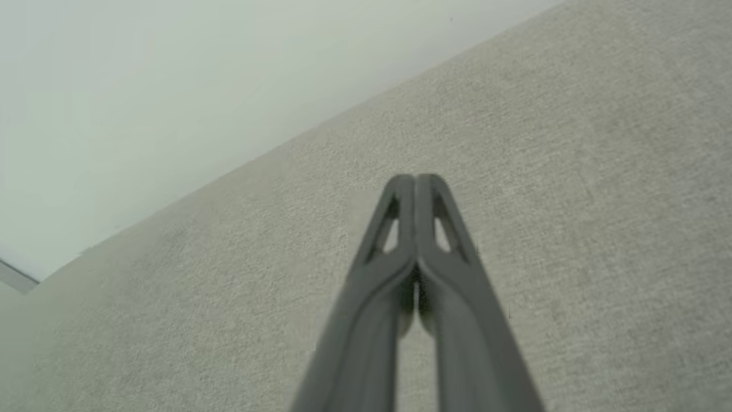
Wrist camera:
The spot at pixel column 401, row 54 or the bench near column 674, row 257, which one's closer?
the bench near column 674, row 257
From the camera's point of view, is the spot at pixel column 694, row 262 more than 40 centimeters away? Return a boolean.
false
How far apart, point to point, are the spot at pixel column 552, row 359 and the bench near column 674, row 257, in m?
0.064 meters
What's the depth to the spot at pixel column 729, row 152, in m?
0.203 meters
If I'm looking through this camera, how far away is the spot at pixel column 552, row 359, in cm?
19.6 centimeters
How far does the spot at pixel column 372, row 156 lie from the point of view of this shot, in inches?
15.0 inches
